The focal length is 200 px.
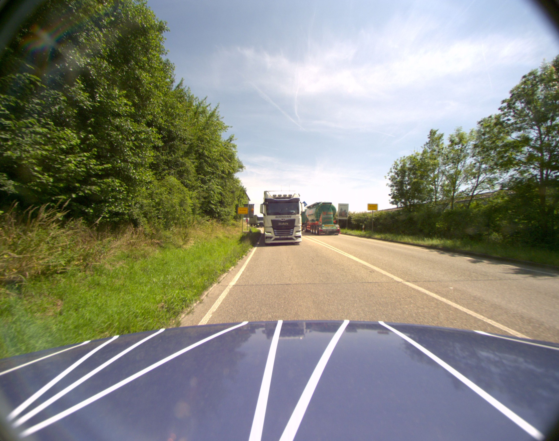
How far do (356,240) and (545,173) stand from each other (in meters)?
10.7

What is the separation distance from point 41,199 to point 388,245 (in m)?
15.3

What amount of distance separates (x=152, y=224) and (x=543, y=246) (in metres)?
17.0

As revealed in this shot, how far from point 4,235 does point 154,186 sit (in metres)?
4.92

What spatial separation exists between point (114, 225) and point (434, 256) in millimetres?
12652

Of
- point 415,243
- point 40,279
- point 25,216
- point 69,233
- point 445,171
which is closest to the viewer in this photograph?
point 40,279

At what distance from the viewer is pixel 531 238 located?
924cm

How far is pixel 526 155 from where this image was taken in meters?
10.7

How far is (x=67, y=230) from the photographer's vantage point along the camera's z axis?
5.08 meters

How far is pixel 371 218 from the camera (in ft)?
75.5

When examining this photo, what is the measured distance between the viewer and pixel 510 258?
7149 mm

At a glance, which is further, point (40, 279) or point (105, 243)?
point (105, 243)

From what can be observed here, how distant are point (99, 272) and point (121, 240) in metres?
2.29

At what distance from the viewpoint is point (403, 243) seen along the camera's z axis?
12.7 metres

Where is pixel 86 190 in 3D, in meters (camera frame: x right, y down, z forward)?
(-5.64, -0.95, 5.70)

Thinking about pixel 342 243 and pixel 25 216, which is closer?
pixel 25 216

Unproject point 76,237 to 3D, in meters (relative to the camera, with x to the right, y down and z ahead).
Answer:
(-4.96, 0.35, 4.78)

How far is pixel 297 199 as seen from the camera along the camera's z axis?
1478cm

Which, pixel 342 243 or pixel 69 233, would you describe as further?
pixel 342 243

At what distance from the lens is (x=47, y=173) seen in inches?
176

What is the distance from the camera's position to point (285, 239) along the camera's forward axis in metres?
12.5

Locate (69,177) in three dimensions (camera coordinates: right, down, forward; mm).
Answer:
(-4800, -1020, 4457)

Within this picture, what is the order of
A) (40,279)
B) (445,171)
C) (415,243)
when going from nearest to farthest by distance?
(40,279)
(415,243)
(445,171)
